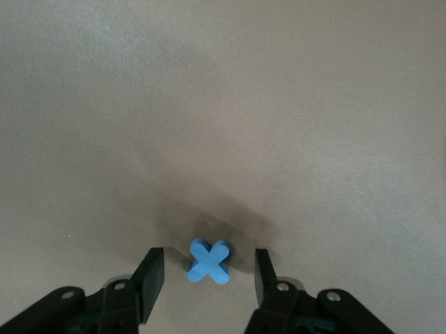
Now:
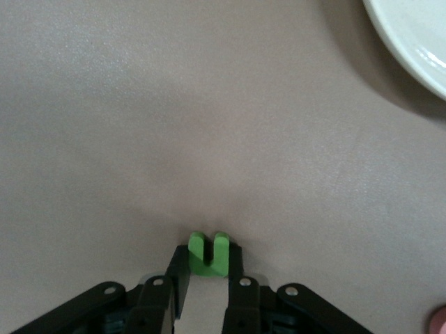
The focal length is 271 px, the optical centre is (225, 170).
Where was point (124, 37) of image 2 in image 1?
[273, 200]
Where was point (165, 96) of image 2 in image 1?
[302, 254]
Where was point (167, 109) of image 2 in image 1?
[302, 265]
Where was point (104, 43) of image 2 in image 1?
[254, 203]
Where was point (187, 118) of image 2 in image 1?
[319, 275]
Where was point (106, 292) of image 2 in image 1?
on the gripper
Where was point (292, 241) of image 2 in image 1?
out of view
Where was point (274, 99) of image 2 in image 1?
[401, 266]
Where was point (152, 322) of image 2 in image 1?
on the gripper
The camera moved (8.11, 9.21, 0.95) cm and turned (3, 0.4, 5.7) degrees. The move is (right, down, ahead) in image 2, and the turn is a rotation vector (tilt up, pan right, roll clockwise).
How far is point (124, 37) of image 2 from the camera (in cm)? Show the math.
Same point in image 1: (273, 200)
Lens distortion: small
Corrected for the turn = (273, 200) rotated by (-3, -0.4, -5.7) degrees = (275, 210)
Parallax in y = 210 − 37 = 173 px
Pixels from centre = 210 − 170 = 40 px
Depth = (focal length × move down − pixels from centre × move ahead) ÷ parallax = (271 × 9.21 − 40 × 0.95) ÷ 173 = (2495.91 − 38) ÷ 173 = 2457.91 ÷ 173 = 14.2 cm
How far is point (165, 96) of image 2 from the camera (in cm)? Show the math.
Same point in image 1: (302, 254)
Lens distortion: small
Corrected for the turn = (302, 254) rotated by (-3, -0.4, -5.7) degrees = (310, 261)
Parallax in y = 261 − 96 = 165 px
Pixels from centre = 261 − 170 = 91 px
Depth = (focal length × move down − pixels from centre × move ahead) ÷ parallax = (271 × 9.21 − 91 × 0.95) ÷ 165 = (2495.91 − 86.45) ÷ 165 = 2409.46 ÷ 165 = 14.6 cm
